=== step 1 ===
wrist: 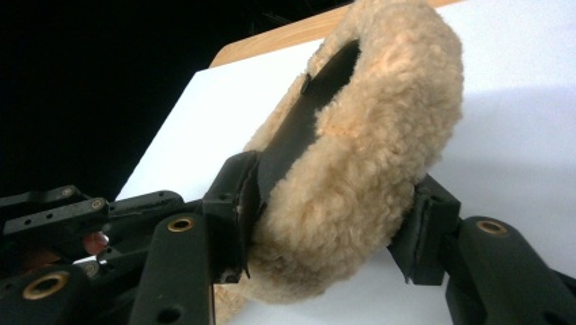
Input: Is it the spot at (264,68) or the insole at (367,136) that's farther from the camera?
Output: the spot at (264,68)
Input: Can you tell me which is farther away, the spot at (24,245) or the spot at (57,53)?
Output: the spot at (57,53)
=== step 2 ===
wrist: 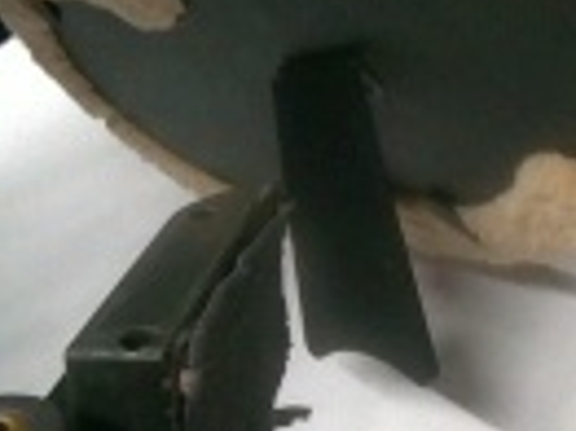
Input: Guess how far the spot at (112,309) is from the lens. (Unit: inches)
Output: 3.2 inches
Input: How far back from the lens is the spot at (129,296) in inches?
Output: 3.3 inches
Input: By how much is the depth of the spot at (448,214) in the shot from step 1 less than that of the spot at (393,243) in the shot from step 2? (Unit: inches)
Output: 5.7 inches
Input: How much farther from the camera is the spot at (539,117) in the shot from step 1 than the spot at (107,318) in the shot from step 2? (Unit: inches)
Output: 4.4 inches
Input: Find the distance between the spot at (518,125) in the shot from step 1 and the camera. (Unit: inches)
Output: 7.7 inches
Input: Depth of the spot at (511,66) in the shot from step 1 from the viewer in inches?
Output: 8.6 inches
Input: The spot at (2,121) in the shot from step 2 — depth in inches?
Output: 20.8 inches
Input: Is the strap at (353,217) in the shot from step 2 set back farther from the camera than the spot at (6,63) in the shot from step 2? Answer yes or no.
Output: no
